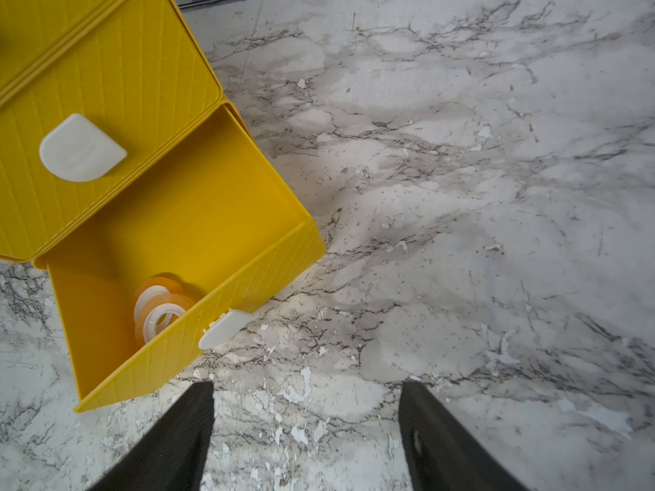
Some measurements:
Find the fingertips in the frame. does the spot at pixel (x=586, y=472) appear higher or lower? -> lower
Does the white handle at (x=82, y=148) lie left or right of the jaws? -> left
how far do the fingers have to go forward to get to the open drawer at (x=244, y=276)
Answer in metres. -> around 0.081 m
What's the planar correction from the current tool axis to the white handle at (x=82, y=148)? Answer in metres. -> 0.128 m left / 0.063 m up
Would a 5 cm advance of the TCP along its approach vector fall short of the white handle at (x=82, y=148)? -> yep
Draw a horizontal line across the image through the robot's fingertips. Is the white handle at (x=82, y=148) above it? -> yep
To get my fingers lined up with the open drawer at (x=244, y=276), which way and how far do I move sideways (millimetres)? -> 35 mm left
